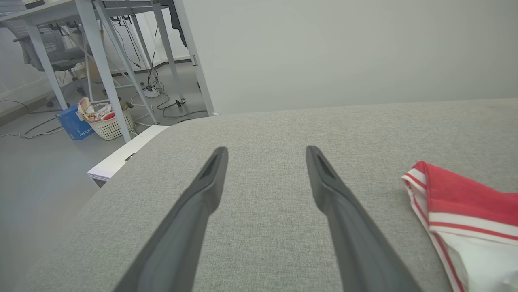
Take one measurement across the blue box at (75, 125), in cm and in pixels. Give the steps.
True size ≈ 22.8 cm
Opposite edges: (65, 108), (84, 138)
Size in the image = √((84 − 65)² + (138 − 108)²) = 36 px
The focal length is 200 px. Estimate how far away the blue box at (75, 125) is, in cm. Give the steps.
Distance from the camera = focal length × true size / size in the image = 200 × 22.8 / 36 = 126.7 cm
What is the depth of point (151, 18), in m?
2.542
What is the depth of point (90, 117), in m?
1.268
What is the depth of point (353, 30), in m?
0.525
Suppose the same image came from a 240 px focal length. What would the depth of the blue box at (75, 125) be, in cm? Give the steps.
Distance from the camera = focal length × true size / size in the image = 240 × 22.8 / 36 = 152.0 cm
